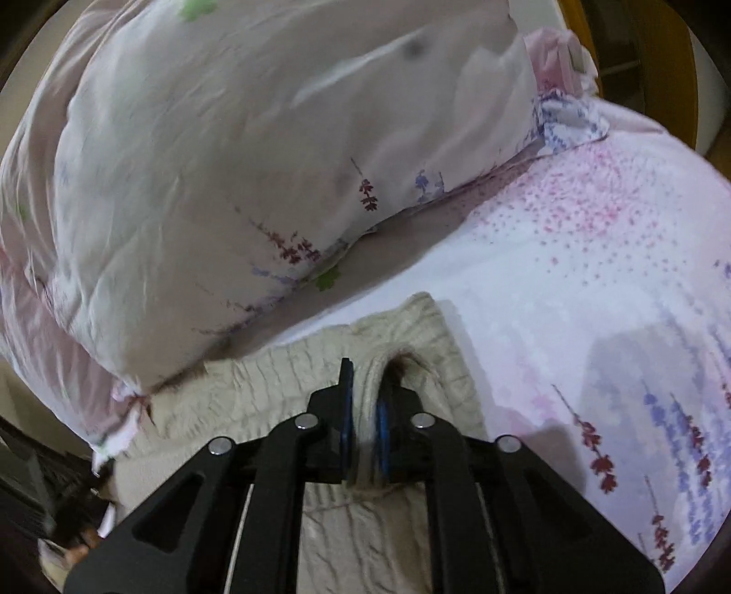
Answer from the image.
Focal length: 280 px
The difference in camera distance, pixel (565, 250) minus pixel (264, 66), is five centimetres.
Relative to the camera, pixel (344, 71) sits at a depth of nine centimetres.
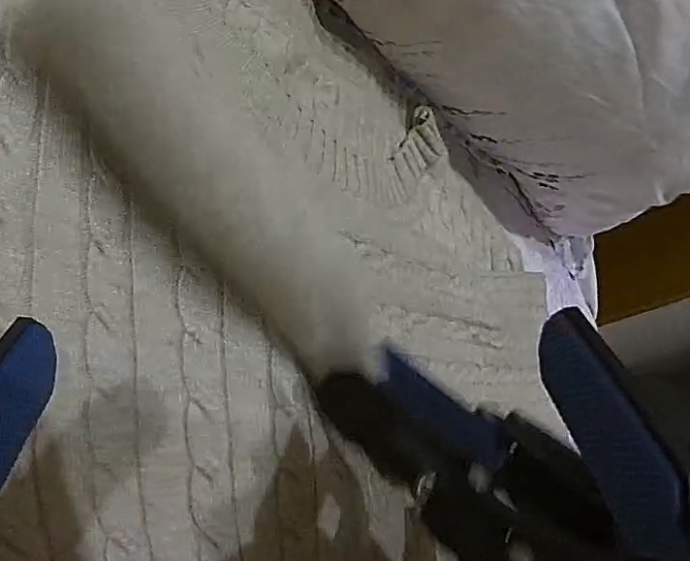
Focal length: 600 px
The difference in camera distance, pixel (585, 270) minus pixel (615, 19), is forty centimetres.
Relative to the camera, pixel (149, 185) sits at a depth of fifteen centimetres.
